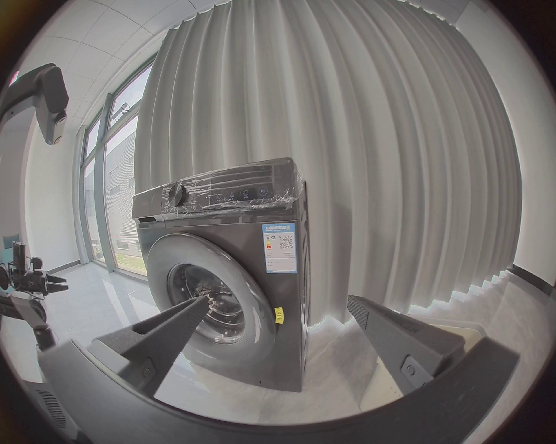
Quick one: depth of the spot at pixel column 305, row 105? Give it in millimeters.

It's 608 millimeters away.

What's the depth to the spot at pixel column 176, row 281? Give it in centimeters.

The depth is 43.6 centimeters.

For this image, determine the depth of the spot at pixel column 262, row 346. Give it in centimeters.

About 37.1 centimeters.

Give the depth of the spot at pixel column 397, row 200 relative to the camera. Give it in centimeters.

Roughly 60.0 centimeters from the viewpoint.

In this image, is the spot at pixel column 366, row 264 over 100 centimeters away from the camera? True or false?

false

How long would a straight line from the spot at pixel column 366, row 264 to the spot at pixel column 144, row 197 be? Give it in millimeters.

Best guess: 1049 millimeters.

